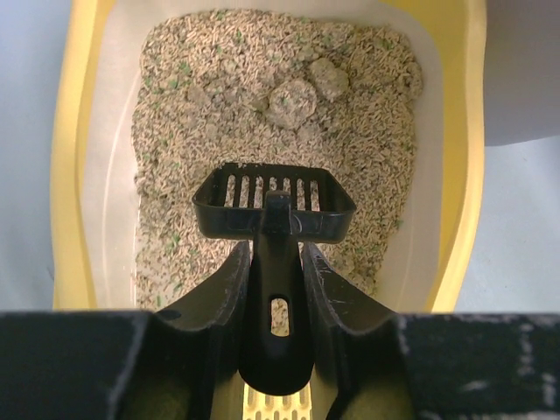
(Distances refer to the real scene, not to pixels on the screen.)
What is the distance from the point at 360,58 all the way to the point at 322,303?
26.1cm

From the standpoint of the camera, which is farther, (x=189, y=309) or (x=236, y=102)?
(x=236, y=102)

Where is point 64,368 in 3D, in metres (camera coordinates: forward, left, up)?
(0.036, 0.024, -0.017)

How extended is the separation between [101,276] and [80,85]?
154mm

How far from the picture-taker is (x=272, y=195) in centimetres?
17.0

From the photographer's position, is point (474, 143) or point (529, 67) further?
point (529, 67)

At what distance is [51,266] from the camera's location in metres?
0.30

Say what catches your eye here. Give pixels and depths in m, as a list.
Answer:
- black slotted scoop (274, 203): 0.167 m

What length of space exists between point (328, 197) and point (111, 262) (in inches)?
7.34

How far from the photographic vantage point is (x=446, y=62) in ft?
0.78

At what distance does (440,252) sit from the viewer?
0.23 metres

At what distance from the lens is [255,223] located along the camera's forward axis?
0.19 meters

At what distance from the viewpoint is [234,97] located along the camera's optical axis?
29.4 cm

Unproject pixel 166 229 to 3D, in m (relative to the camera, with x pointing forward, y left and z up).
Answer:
(0.302, 0.103, -0.015)

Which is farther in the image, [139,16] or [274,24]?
[274,24]

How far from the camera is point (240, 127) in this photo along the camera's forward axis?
0.972 ft

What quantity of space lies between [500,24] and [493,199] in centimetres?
19.5

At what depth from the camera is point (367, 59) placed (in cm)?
29.4
